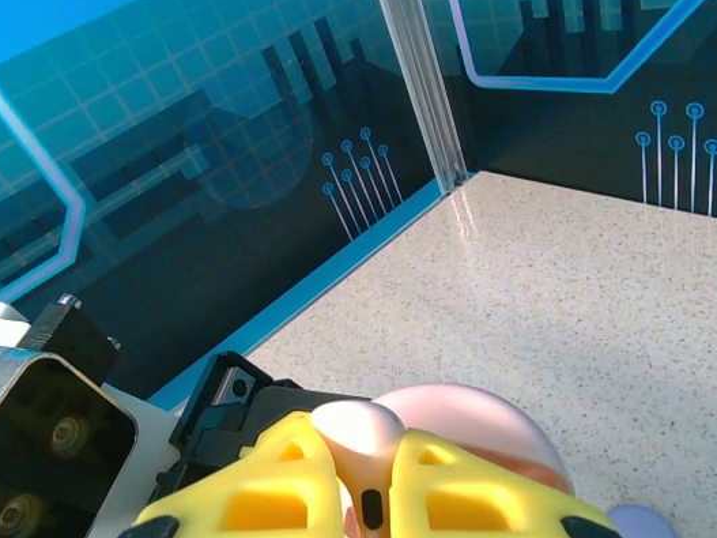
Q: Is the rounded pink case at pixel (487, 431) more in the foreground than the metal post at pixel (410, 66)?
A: Yep.
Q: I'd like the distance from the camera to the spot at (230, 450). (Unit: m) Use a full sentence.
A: Along the camera's viewing axis, the spot at (230, 450) is 0.145m out.
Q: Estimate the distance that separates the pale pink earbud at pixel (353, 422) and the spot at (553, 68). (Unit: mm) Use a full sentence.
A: Taking depth into account, the pale pink earbud at pixel (353, 422) and the spot at (553, 68) are 662mm apart.
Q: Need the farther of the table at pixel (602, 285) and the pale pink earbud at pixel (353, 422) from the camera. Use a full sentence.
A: Of the table at pixel (602, 285) and the pale pink earbud at pixel (353, 422), the camera is farther from the table.
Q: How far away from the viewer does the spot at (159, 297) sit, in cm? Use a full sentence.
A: In camera coordinates, the spot at (159, 297) has a depth of 68.1cm.
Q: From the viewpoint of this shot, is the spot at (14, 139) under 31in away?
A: Yep.
